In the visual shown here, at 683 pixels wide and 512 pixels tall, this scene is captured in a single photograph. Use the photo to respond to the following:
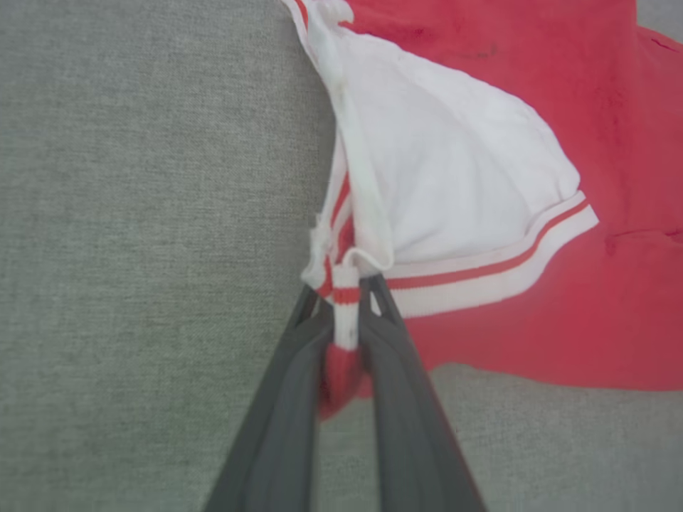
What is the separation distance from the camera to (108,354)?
5.07 inches

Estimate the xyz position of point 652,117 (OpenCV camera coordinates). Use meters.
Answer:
(0.206, -0.092, 0.211)

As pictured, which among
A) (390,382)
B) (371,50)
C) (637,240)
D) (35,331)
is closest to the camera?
(390,382)

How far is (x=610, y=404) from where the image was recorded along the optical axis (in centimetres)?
16.8

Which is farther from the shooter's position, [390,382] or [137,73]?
[137,73]

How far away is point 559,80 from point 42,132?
0.267 m

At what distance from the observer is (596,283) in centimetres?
17.2

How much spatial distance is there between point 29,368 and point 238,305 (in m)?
0.072

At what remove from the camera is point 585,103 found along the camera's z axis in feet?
0.662

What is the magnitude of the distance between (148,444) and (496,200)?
16.1 centimetres

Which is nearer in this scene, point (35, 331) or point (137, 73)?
point (35, 331)

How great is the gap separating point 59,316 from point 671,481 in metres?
0.299

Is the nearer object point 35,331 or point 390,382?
point 390,382

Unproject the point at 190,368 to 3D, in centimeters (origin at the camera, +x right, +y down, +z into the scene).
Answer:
(-5.6, 4.1, 13.3)

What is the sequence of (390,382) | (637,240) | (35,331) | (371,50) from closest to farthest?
(390,382)
(35,331)
(371,50)
(637,240)

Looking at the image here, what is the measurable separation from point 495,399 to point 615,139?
0.174 metres

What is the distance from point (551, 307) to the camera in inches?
6.49

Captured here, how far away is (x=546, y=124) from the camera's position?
182 millimetres

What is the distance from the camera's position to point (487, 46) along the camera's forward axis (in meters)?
0.194

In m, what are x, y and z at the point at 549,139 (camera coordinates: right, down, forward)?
(0.112, -0.063, 0.179)

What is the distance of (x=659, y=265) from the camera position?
0.589ft

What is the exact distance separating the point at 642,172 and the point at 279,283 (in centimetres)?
22.2

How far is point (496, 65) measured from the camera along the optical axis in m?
0.192
